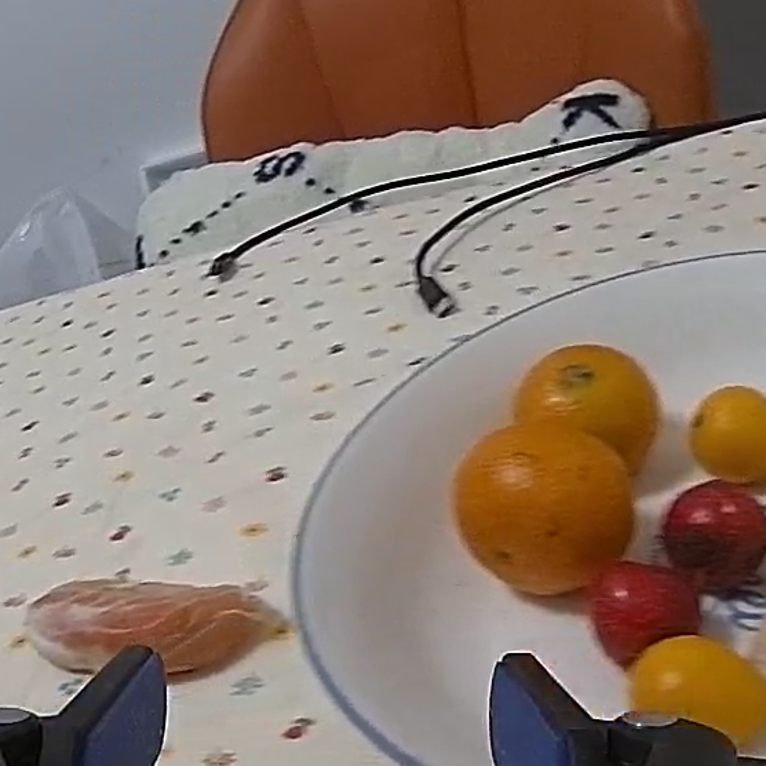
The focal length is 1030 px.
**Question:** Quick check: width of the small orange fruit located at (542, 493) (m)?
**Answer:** Roughly 0.042 meters.

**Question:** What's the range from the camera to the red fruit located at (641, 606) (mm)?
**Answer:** 206 millimeters.

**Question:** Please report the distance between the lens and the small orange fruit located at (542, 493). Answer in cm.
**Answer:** Looks like 22.6 centimeters.

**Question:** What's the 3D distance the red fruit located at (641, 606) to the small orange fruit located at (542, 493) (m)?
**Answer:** Close to 0.035 meters.

